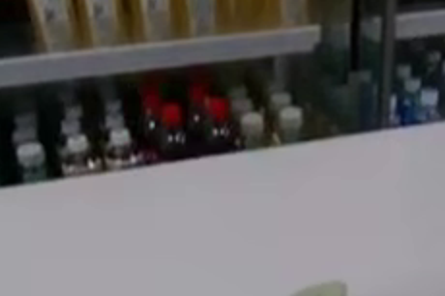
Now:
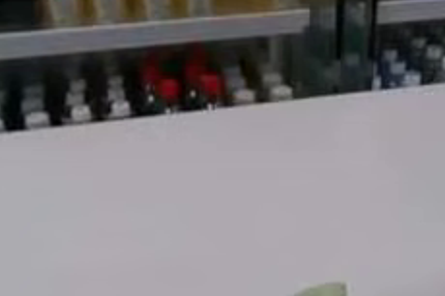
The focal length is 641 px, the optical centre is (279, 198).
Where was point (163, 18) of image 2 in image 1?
[163, 39]
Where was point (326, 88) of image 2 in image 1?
[338, 109]
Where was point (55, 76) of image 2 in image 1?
[49, 102]
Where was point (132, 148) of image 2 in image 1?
[139, 207]
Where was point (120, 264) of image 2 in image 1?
out of view
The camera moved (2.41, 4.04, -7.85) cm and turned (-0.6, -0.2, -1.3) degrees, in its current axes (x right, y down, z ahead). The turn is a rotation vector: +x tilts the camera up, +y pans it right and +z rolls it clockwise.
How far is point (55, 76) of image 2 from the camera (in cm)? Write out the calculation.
Match in image 1: (49, 102)
Lens distortion: small
Corrected for the turn = (49, 102) rotated by (0.6, 0.2, 1.3) degrees = (53, 90)
Disparity in y = 90 - 76 = 14 px
Pixels from centre = 90 - 198 = -108 px
Depth = (focal length * move down - pixels from centre * move ahead) / disparity = (641 * 4.04 - (-108) * (-7.85)) / 14 = (2589.64 - 847.8) / 14 = 1741.84 / 14 = 124.4 cm
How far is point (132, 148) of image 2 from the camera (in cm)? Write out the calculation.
Match in image 1: (139, 207)
Lens distortion: small
Corrected for the turn = (139, 207) rotated by (0.6, 0.2, 1.3) degrees = (141, 197)
Disparity in y = 197 - 148 = 49 px
Pixels from centre = 197 - 198 = -1 px
Depth = (focal length * move down - pixels from centre * move ahead) / disparity = (641 * 4.04 - (-1) * (-7.85)) / 49 = (2589.64 - 7.85) / 49 = 2581.79 / 49 = 52.7 cm
